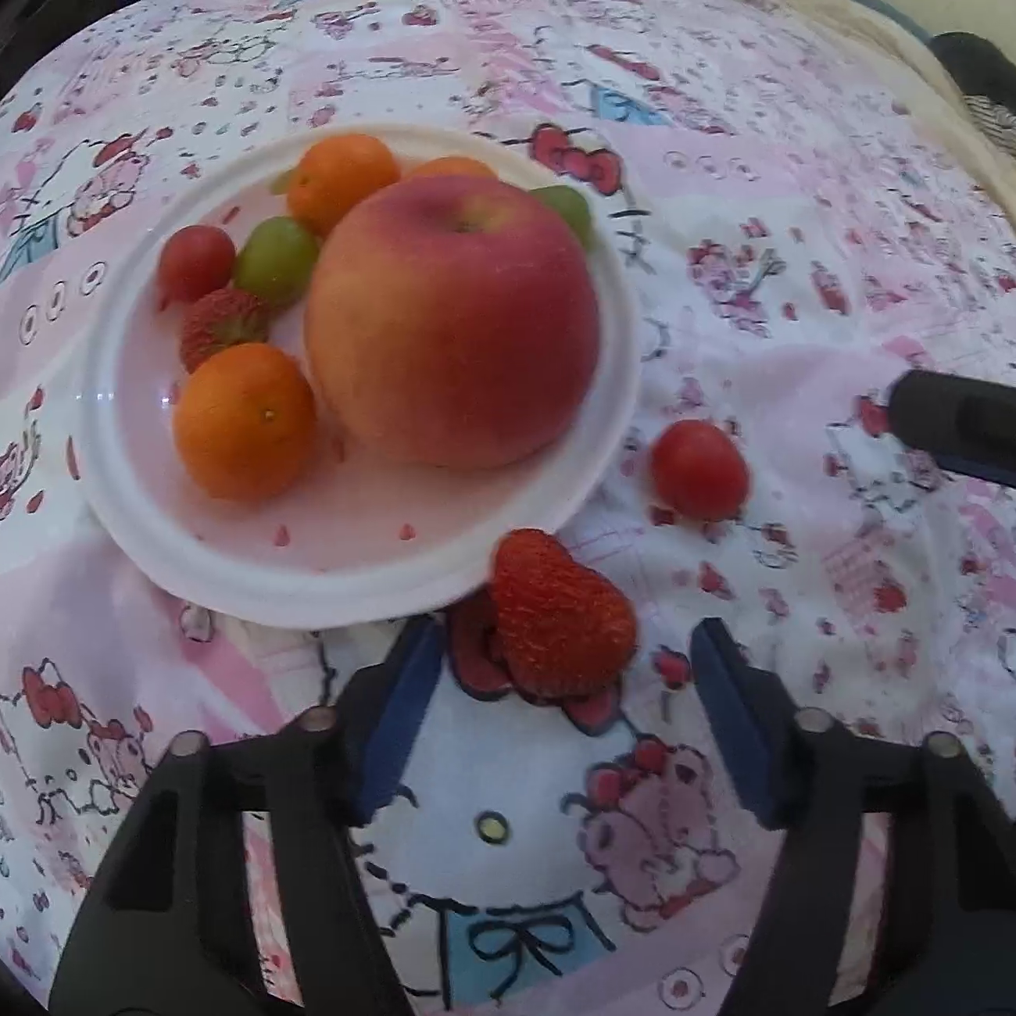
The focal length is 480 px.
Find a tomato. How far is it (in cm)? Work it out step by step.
Pixel: (702, 477)
Edge pixels: (678, 511), (723, 430)
Apparent span = sqrt((723 - 678)^2 + (511 - 430)^2) = 93 px
Physical span: about 2.9 cm
Depth = focal length * physical span / apparent span = 480 * 2.9 / 93 = 15.0 cm
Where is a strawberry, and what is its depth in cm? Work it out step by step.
Pixel: (563, 622)
Edge pixels: (497, 623), (627, 598)
Apparent span = sqrt((627 - 497)^2 + (623 - 598)^2) = 132 px
Physical span: about 3.2 cm
Depth = focal length * physical span / apparent span = 480 * 3.2 / 132 = 11.6 cm
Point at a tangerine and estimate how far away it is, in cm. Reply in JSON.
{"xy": [246, 417], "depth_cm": 10.0}
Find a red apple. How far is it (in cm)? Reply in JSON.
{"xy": [450, 308], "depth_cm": 8.8}
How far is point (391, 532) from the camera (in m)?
0.129
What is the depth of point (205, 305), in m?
0.109
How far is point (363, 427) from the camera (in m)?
0.109
